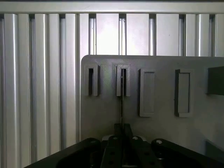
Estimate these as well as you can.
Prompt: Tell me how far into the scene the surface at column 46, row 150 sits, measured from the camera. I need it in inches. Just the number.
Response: 7.2

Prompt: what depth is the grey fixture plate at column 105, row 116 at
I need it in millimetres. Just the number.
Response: 174

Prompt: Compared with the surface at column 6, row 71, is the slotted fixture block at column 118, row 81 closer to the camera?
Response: Yes

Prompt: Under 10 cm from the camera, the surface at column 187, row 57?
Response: No

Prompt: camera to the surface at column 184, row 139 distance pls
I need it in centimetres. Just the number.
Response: 17.5

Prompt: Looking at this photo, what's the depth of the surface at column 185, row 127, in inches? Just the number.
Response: 6.9

